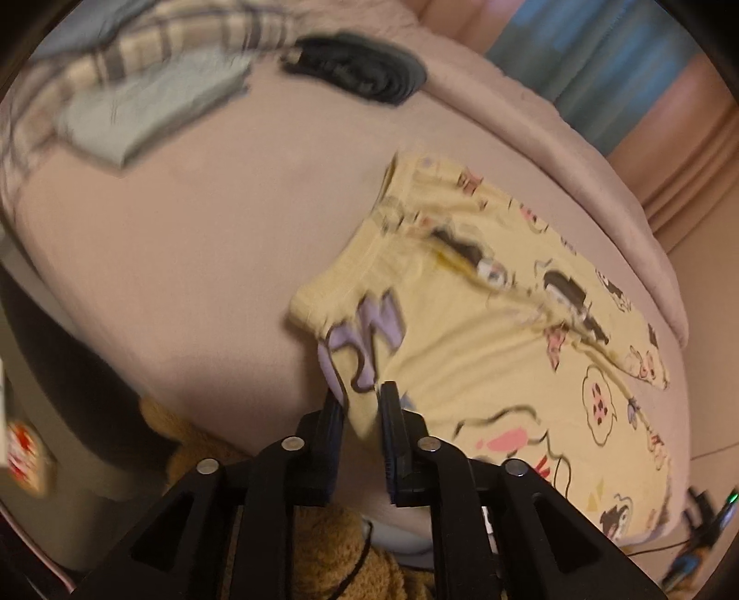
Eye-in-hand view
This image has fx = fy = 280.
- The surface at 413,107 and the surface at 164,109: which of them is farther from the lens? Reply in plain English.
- Between the surface at 413,107 and the surface at 164,109, the one lying at greater depth is the surface at 413,107.
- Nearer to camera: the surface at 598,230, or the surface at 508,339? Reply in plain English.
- Checking the surface at 598,230 against the surface at 508,339, the one with less depth is the surface at 508,339.
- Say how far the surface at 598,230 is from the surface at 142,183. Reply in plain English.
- Taking depth into account, the surface at 598,230 and the surface at 142,183 are 31.5in apart.
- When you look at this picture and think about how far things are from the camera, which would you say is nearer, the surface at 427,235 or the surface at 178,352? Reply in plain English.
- For the surface at 427,235 versus the surface at 178,352, closer to the camera is the surface at 178,352.
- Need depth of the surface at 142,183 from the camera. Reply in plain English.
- Measured from the camera, the surface at 142,183 is 6.4in away.
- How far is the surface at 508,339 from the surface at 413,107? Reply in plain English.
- From the surface at 508,339 to the surface at 413,107 it is 16.7in.
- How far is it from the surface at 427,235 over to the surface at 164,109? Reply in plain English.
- The real-world distance between the surface at 427,235 and the surface at 164,109 is approximately 10.8in.
